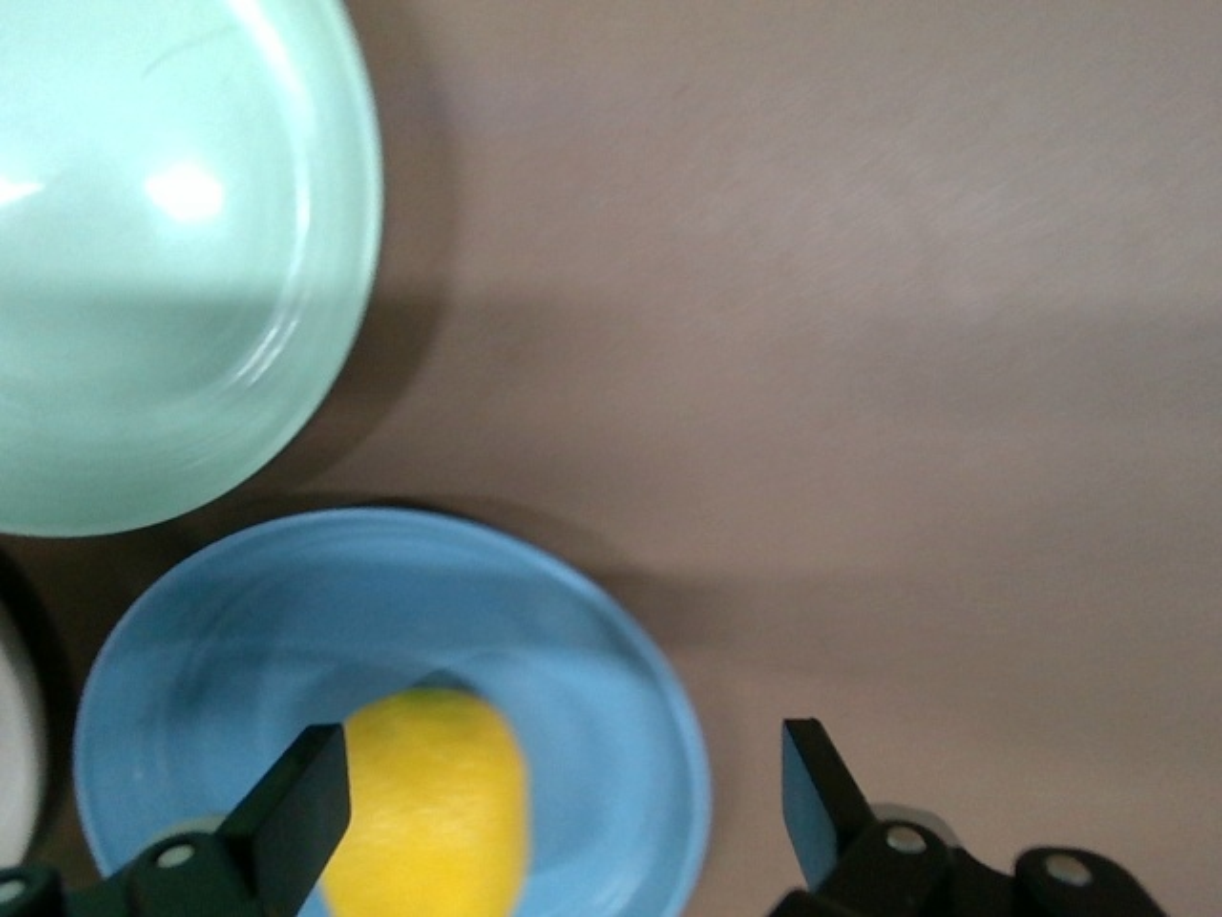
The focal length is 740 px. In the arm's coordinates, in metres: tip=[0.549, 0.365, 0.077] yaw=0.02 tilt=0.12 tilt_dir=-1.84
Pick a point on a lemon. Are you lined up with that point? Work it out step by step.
Lemon: pixel (430, 803)
Going straight down, the gripper lands at: (585, 606)
Error right in the picture ≈ -0.041 m
Error up in the picture ≈ -0.040 m
Picture right, in the arm's axes = (cos(yaw), sin(yaw)) = (cos(0.02), sin(0.02)) = (1.000, 0.020)
Picture up, in the arm's axes = (-sin(yaw), cos(yaw)) = (-0.020, 1.000)
Move = error right × picture right + error up × picture up = -0.041 × (1.000, 0.020) + (-0.040) × (-0.020, 1.000) = (-0.040, -0.041) m
Target = tip + move = (0.549, 0.365) + (-0.040, -0.041) = (0.509, 0.324) m
Distance to move = √((-0.040)² + (-0.041)²) = 0.057 m
Lined up (within 0.02 m)? 0.057 ≥ 0.02, so no
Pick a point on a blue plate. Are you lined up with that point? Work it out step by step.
Blue plate: pixel (573, 631)
Going straight down, the gripper lands at: (585, 606)
Error right in the picture ≈ -0.003 m
Error up in the picture ≈ -0.010 m
Picture right, in the arm's axes = (cos(yaw), sin(yaw)) = (cos(0.02), sin(0.02)) = (1.000, 0.020)
Picture up, in the arm's axes = (-sin(yaw), cos(yaw)) = (-0.020, 1.000)
Move = error right × picture right + error up × picture up = -0.003 × (1.000, 0.020) + (-0.010) × (-0.020, 1.000) = (-0.003, -0.010) m
Target = tip + move = (0.549, 0.365) + (-0.003, -0.010) = (0.546, 0.355) m
Distance to move = √((-0.003)² + (-0.010)²) = 0.010 m
Lined up (within 0.02 m)? 0.010 < 0.02, so yes
